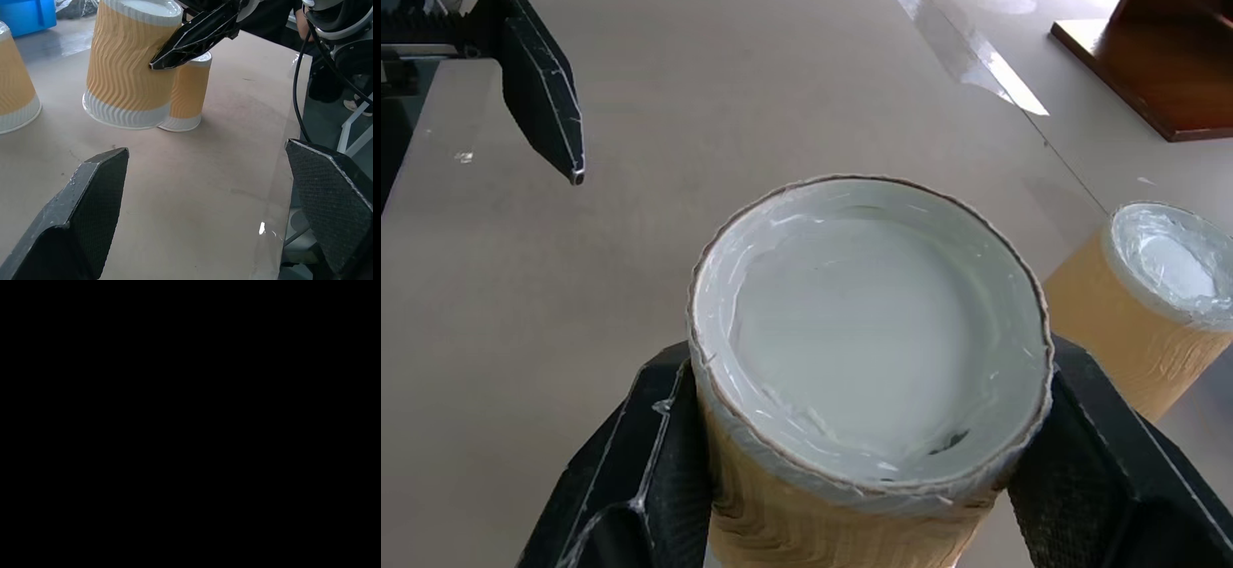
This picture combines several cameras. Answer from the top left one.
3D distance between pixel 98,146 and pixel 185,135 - 0.100m
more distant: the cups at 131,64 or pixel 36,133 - pixel 36,133
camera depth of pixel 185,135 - 0.277m
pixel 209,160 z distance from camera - 0.254m
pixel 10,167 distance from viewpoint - 0.192m
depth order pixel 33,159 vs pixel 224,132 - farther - pixel 224,132
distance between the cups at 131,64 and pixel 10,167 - 0.137m
